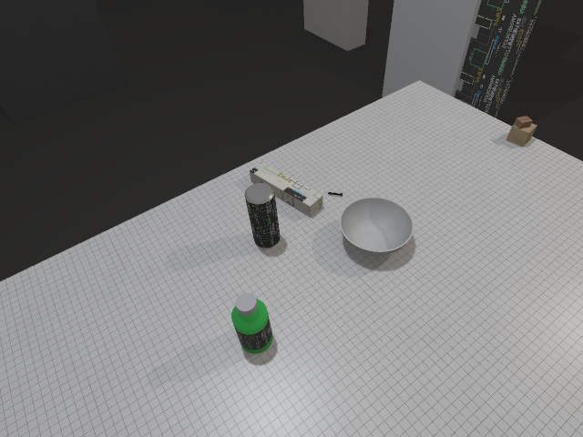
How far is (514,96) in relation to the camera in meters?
2.16

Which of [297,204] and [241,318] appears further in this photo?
[297,204]

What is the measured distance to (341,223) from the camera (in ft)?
2.41

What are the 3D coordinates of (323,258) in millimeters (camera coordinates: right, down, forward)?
(62, 76, 741)

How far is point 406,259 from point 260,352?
1.042 feet

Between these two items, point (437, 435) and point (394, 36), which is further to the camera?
point (394, 36)

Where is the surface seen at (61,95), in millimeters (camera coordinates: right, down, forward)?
(-1396, -749, 2344)

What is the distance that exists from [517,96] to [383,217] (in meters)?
1.88

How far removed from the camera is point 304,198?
0.80 metres

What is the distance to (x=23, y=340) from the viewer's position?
0.66 m

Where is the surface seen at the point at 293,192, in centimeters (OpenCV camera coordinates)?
(0.5, -5.5, 81.6)

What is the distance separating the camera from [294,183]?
2.739ft

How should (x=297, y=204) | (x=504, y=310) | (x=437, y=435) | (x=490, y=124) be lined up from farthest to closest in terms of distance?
1. (x=490, y=124)
2. (x=297, y=204)
3. (x=504, y=310)
4. (x=437, y=435)

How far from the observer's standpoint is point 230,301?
2.263 feet

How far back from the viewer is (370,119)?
3.397 feet

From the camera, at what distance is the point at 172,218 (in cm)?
83.4

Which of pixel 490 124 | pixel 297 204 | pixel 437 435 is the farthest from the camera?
pixel 490 124

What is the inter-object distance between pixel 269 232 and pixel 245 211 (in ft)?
0.42

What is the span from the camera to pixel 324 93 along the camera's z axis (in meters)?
2.31

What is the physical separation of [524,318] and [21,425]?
31.43 inches

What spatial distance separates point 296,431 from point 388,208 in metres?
0.44

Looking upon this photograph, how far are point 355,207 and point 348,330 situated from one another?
25.0 centimetres

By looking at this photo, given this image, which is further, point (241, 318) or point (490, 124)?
point (490, 124)
